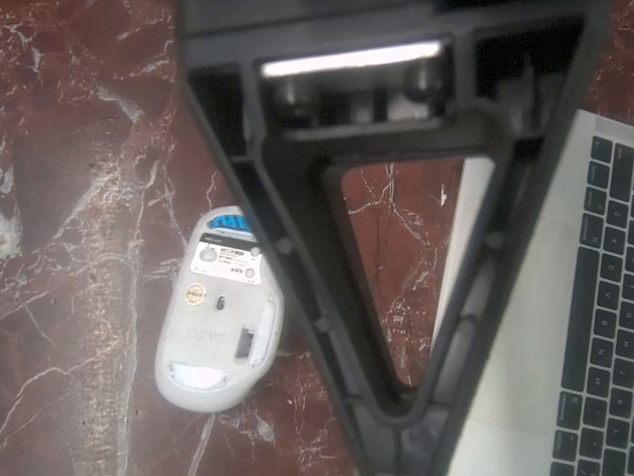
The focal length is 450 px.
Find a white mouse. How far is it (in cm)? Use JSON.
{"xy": [215, 333], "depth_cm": 24.9}
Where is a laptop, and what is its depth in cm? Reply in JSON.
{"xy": [631, 360], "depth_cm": 31.7}
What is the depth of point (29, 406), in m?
0.26
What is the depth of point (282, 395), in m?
0.28
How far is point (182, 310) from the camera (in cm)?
25.1
